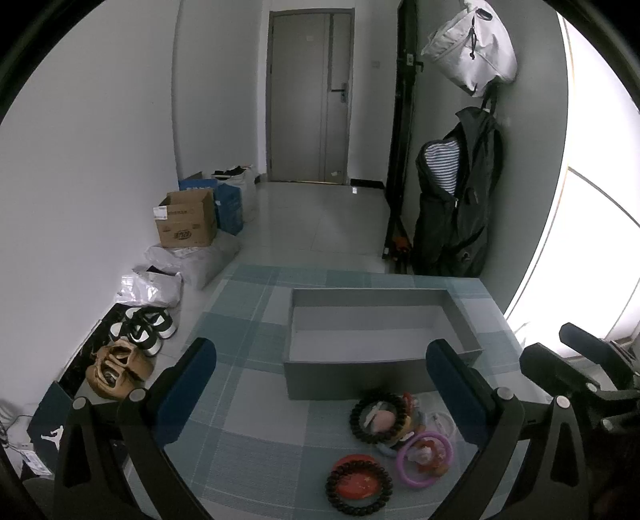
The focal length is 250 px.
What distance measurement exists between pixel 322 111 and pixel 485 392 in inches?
99.73

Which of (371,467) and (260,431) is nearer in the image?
(371,467)

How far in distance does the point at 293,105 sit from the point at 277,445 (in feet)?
8.465

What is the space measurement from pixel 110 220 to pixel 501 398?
44.38 inches

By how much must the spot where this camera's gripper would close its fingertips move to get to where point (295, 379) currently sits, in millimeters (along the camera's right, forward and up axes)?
(-20, 61, -54)

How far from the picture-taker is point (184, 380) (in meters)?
0.072

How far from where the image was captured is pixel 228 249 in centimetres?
114.3

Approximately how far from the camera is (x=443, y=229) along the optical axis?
1.717 feet

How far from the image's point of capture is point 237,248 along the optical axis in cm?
121.6

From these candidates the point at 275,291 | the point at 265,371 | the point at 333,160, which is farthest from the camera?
the point at 333,160

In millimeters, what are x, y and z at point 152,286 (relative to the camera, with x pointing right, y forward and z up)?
(-677, 832, -55)

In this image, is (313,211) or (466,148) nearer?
(466,148)

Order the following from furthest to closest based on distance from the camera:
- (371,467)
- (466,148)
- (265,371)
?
(466,148) → (265,371) → (371,467)

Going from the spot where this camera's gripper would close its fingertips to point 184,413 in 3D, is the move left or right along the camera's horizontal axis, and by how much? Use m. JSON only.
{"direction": "left", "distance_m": 0.047}

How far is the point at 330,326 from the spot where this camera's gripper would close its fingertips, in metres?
0.157

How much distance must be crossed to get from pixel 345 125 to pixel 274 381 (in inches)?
95.45

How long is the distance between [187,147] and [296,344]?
1.415m

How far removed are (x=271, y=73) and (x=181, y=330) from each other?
7.929ft

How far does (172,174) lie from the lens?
1.055 meters

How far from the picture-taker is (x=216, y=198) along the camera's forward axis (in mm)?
1164

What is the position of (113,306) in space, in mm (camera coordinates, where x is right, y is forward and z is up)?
(-847, 746, -140)

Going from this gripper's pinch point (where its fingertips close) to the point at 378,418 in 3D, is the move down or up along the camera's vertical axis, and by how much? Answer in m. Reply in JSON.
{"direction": "down", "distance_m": 0.087}

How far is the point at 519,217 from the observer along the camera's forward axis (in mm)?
387

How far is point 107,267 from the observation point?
715 millimetres

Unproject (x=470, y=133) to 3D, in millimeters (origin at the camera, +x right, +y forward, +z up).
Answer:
(327, 398, 302)

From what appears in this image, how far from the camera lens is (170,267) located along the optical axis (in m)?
0.971

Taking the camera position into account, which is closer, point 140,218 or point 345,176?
point 140,218
